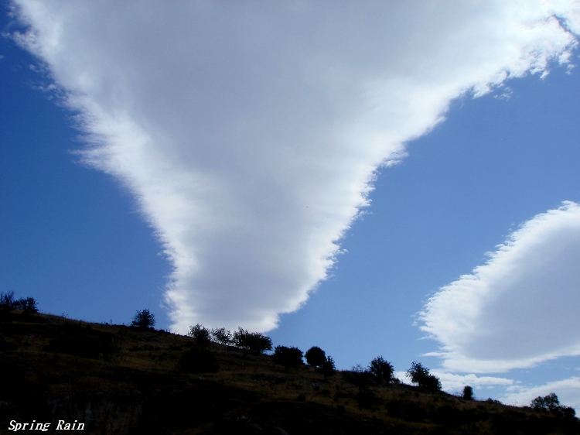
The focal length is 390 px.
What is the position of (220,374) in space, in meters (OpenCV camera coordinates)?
(-8.31, 18.80, 46.59)

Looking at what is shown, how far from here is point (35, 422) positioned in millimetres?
24875

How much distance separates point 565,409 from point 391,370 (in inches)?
1200

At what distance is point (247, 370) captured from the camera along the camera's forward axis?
176 ft

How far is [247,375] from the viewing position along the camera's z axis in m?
47.5

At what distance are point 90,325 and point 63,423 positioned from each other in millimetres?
44938

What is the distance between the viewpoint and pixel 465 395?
59.5m

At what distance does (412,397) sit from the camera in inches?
1949

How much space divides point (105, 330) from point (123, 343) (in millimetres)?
8999

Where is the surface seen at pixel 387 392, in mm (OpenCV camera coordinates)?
(12525, 22604, 50094)

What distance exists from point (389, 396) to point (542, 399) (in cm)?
3702

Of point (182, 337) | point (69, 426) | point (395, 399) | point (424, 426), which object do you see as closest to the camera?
point (69, 426)

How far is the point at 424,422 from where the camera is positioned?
36562 millimetres

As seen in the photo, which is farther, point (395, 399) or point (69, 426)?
point (395, 399)

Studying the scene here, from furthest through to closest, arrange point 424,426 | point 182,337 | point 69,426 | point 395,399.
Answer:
point 182,337 → point 395,399 → point 424,426 → point 69,426

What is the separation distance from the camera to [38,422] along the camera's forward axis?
82.2 ft

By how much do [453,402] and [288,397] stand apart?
76.5ft

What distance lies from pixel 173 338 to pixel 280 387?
116 feet

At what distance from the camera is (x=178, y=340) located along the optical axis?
7019 cm

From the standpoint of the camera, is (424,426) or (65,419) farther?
(424,426)

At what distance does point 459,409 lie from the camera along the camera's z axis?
43.2 metres

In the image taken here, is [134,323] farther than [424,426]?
Yes

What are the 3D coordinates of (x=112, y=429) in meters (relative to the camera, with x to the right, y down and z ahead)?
(-13.04, 15.60, 28.53)
